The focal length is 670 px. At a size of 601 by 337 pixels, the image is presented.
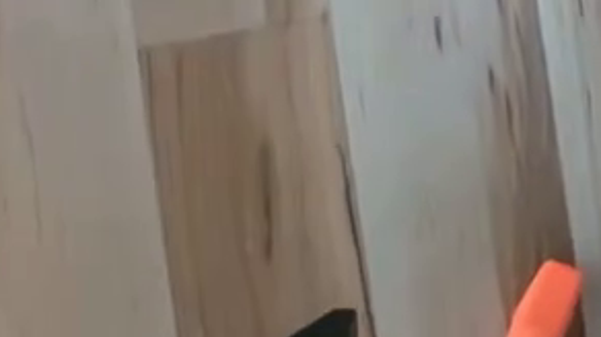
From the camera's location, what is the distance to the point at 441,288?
141 millimetres

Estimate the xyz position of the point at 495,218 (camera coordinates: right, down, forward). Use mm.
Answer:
(42, 11, 140)

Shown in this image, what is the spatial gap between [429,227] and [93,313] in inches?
3.12

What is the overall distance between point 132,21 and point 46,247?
0.06 m

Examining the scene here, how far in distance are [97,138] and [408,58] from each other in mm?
73

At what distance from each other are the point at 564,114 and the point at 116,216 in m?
0.10

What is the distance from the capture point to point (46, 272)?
0.17 m

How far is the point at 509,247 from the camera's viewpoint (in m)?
0.14

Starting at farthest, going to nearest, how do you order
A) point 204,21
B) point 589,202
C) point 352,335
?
point 204,21 > point 589,202 > point 352,335

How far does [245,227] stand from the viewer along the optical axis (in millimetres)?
155

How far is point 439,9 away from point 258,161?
5.2 centimetres

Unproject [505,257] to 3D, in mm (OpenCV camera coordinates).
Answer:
(44, 19, 138)

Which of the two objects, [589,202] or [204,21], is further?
[204,21]

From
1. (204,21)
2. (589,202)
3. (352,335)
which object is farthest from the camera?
(204,21)

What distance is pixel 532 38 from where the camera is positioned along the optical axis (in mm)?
141

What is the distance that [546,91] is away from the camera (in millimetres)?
139

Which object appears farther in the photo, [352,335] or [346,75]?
[346,75]

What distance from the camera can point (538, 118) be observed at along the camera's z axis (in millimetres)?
139

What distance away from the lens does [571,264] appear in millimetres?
134

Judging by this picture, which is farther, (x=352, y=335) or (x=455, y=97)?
(x=455, y=97)

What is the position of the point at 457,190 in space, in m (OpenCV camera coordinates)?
(0.034, 0.005, 0.142)

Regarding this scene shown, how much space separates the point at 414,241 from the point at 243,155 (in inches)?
1.69

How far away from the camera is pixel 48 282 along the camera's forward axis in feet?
0.55
